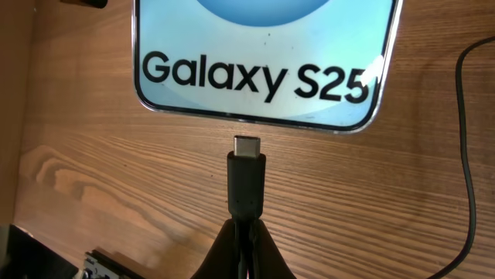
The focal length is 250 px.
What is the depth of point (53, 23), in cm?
64.9
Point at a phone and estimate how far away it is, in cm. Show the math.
Location: (277, 62)
Opposite edges: (134, 66), (387, 66)
Span in the image = 387 - 134 = 253 px
Physical span ~ 7.0 cm
Depth = focal length * physical span / span in the image = 250 * 7.0 / 253 = 6.9 cm
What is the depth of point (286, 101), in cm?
6.9
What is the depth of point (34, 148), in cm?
66.1
